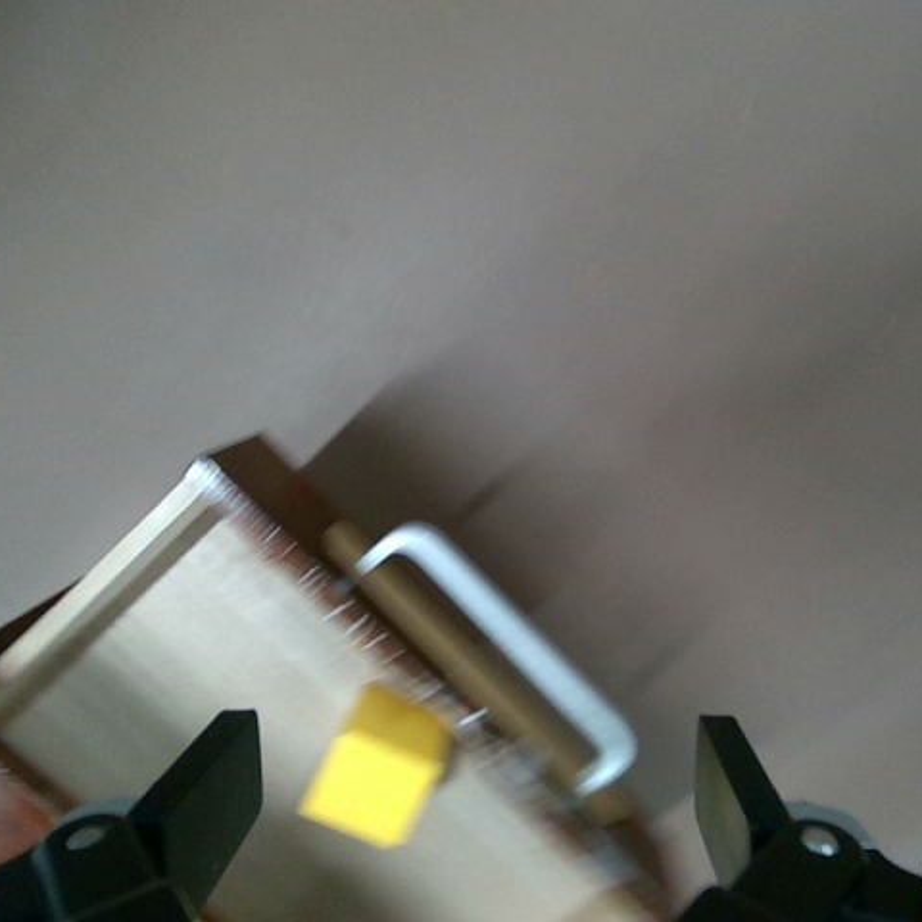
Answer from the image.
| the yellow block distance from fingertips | 223 mm. |
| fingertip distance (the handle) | 188 mm. |
